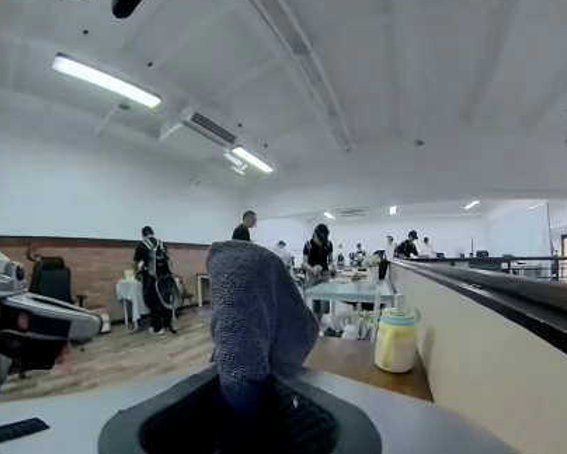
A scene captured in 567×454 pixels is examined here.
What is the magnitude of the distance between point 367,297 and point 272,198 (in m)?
4.051

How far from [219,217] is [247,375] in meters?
5.023

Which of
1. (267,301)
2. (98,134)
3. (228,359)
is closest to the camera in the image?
(228,359)

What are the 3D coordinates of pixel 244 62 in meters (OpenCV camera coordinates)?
(-0.406, -2.102, 2.362)

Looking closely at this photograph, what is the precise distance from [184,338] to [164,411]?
3048 mm

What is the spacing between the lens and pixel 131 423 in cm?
3.6

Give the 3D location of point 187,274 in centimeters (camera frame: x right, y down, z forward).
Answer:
(-191.2, 93.5, 384.9)

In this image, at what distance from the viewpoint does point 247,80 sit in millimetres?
2619

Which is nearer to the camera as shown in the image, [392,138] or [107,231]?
[107,231]

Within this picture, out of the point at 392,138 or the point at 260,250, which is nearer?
the point at 260,250

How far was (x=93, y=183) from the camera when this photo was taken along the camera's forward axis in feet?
7.898

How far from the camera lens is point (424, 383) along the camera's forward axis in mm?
419

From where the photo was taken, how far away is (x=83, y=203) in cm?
225.3

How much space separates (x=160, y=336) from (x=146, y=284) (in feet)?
2.525

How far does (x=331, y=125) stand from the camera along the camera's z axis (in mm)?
3710

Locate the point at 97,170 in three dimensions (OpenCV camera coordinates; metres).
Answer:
(-2.784, -0.977, 2.482)

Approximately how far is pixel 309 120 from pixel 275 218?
2523mm

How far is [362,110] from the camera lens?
3.461 meters

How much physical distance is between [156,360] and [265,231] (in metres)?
4.370

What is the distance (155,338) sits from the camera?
2.249 m

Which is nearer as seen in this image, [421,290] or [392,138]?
[421,290]

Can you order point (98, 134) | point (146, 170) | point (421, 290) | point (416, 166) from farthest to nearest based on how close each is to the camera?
1. point (416, 166)
2. point (146, 170)
3. point (98, 134)
4. point (421, 290)

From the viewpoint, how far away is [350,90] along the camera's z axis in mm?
3031
